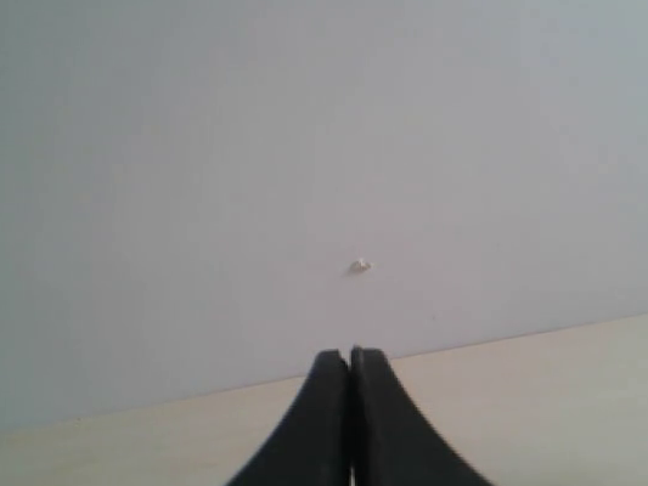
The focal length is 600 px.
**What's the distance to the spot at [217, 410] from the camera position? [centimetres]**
approximately 75.0 centimetres

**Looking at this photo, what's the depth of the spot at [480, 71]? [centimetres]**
approximately 71.4 centimetres

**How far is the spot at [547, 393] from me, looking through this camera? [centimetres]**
approximately 67.5 centimetres

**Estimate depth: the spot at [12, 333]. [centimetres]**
approximately 74.2 centimetres

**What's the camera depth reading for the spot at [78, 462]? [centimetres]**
approximately 67.9 centimetres

